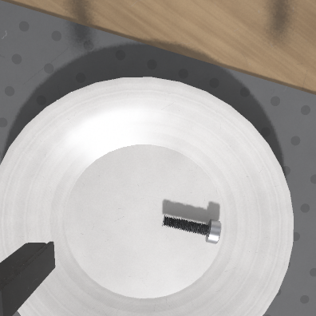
range point (56, 161) to the bolt at (196, 227) (m): 0.10
the plate at (117, 205) camera range (m): 0.22
the plate at (117, 205) → point (158, 203) length (m): 0.03
the bolt at (196, 227) depth (m): 0.21
direct distance point (175, 266)–point (5, 197) (m): 0.12
point (78, 85) distance from lens (m): 0.22
camera range to point (158, 203) (m): 0.22
